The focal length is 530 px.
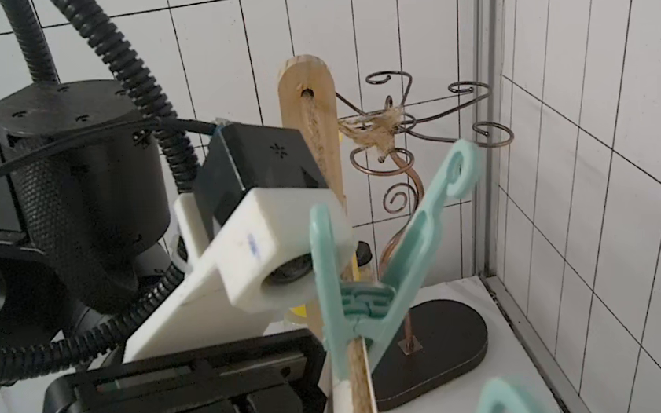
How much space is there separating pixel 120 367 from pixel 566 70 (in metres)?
0.514

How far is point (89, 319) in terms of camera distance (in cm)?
24.0

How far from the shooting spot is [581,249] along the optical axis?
0.574 metres

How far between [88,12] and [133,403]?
11.8cm

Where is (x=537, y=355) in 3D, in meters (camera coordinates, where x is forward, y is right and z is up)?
(0.694, 0.275, -0.182)

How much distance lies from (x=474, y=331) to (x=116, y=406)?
59.8cm

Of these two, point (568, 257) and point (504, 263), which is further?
point (504, 263)

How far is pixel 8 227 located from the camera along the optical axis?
245 mm

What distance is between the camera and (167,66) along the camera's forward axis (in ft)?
2.132

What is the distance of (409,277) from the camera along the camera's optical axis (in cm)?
14.7

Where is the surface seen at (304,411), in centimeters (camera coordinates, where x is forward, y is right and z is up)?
(21.0, -0.9, -7.3)

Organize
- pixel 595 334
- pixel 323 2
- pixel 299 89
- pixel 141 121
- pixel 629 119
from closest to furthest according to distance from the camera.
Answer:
1. pixel 141 121
2. pixel 299 89
3. pixel 629 119
4. pixel 595 334
5. pixel 323 2

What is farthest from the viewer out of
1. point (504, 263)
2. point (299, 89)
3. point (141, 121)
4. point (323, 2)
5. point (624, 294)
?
point (504, 263)

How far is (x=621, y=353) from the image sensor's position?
531 mm

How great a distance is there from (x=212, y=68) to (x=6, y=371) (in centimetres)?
51.8

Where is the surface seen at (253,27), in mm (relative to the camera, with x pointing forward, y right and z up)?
(646, -93, 207)

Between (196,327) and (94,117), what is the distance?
0.293 ft

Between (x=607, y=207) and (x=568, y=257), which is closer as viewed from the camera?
(x=607, y=207)

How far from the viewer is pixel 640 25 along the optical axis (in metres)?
0.415

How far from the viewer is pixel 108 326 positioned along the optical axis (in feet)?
0.685

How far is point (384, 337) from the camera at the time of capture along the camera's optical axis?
5.91 inches

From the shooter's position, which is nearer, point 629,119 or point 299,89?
point 299,89

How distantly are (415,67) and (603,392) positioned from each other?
433 millimetres
